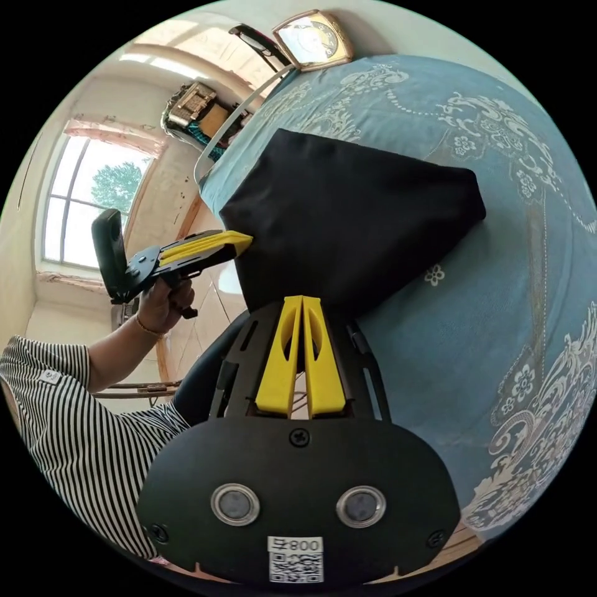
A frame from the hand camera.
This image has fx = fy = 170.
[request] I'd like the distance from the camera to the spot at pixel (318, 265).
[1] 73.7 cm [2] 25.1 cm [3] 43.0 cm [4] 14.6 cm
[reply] [2] 25.1 cm
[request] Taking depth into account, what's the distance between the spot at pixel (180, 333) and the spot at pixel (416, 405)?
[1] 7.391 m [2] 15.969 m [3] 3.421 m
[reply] [3] 3.421 m
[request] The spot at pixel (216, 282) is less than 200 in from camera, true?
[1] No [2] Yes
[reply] [2] Yes
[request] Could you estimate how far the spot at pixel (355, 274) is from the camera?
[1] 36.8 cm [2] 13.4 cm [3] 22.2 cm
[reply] [3] 22.2 cm
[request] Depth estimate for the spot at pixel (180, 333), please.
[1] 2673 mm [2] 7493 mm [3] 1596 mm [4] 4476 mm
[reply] [1] 2673 mm
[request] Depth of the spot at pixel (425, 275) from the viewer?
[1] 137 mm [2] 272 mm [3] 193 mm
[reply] [3] 193 mm
